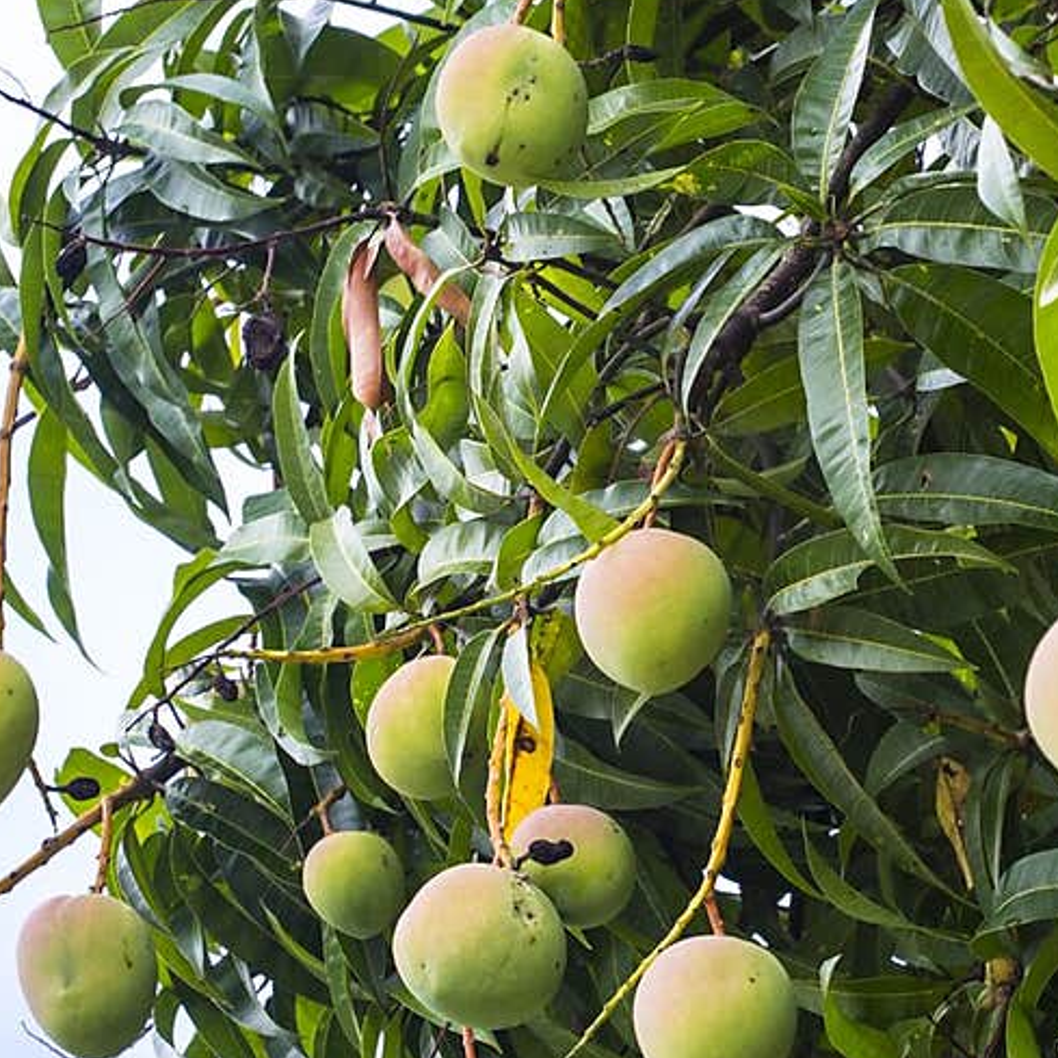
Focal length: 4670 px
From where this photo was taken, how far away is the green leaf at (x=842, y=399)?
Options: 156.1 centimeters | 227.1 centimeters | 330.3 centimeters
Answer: 227.1 centimeters
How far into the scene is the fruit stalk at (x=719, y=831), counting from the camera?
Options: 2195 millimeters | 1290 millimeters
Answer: 2195 millimeters
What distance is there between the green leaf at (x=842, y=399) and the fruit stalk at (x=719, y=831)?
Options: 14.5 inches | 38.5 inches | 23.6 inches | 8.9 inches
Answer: 8.9 inches
